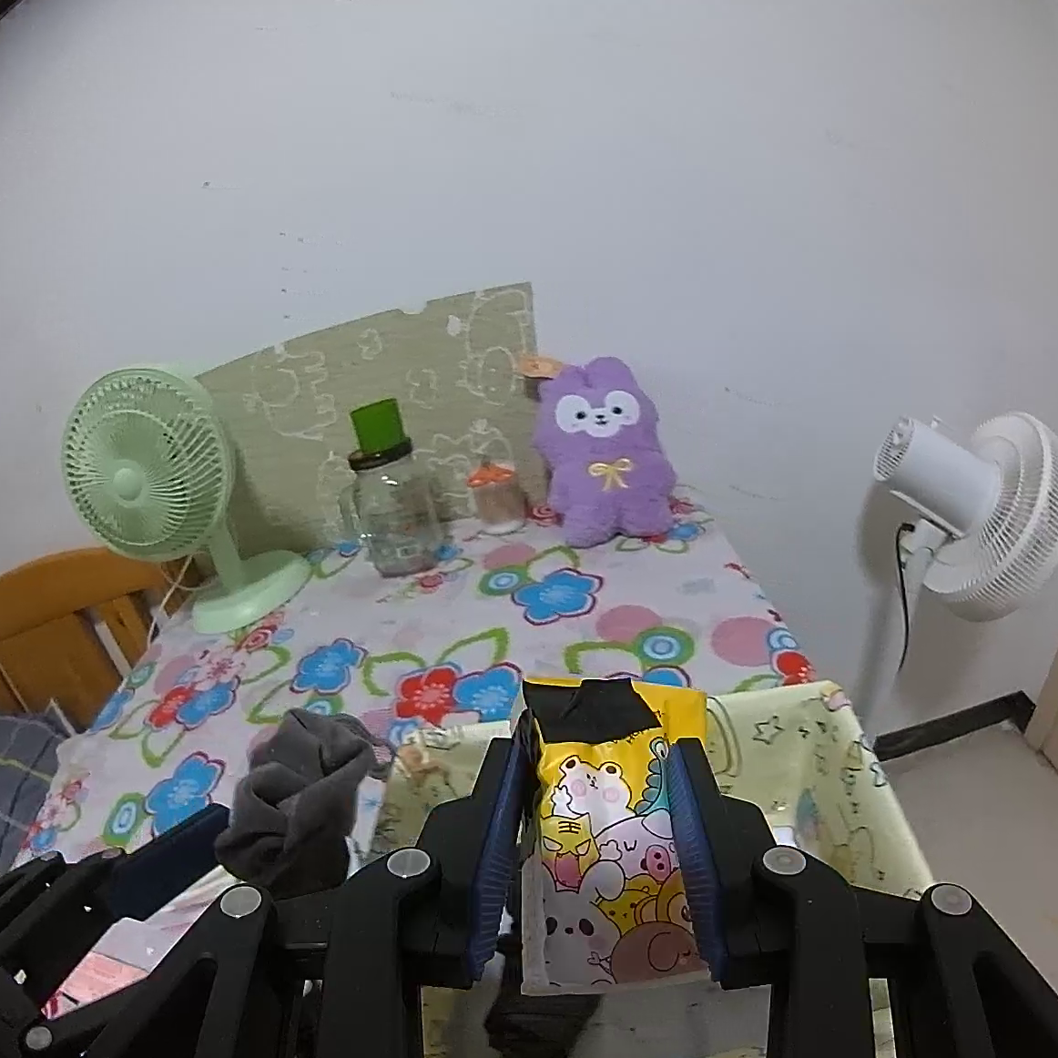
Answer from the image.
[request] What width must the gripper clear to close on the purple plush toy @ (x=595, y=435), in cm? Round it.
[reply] 12 cm, roughly.
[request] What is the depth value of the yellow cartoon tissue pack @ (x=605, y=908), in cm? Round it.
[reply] Close to 10 cm.
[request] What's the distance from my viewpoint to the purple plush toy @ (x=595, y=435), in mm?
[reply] The purple plush toy @ (x=595, y=435) sits about 567 mm away.
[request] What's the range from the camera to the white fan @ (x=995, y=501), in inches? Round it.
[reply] Close to 22 in.
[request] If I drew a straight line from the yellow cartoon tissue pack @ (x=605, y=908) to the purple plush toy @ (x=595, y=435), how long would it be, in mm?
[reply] About 527 mm.
